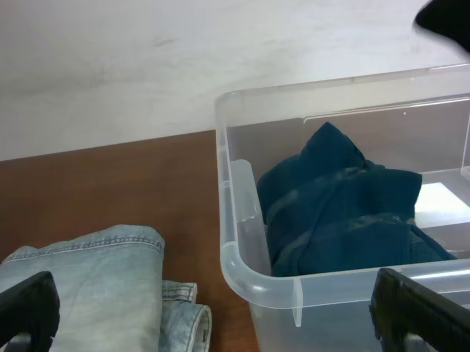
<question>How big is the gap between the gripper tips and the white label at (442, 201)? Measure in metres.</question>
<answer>It's 0.370 meters.</answer>
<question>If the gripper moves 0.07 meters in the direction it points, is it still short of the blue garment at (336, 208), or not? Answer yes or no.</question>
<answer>yes</answer>
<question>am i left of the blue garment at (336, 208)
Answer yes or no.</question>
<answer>yes</answer>
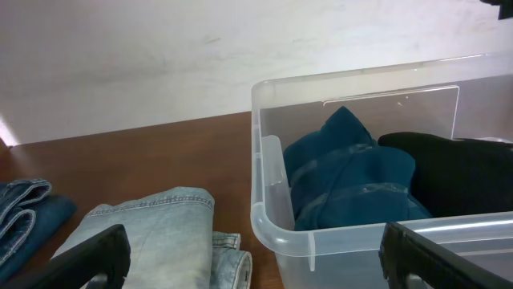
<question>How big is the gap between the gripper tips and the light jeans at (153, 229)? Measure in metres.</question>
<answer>It's 0.221 meters.</answer>
